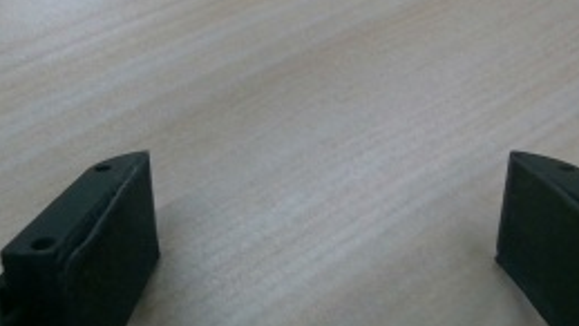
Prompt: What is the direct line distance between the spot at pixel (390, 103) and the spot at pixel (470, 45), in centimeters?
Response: 3 cm.

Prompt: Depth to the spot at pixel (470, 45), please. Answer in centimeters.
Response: 14 cm.

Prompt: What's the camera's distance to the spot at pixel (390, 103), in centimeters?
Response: 13 cm.

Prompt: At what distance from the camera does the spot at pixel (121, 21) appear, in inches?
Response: 5 in.

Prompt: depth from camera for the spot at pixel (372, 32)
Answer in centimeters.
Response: 14 cm.

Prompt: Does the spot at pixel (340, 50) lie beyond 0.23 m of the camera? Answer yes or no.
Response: No.

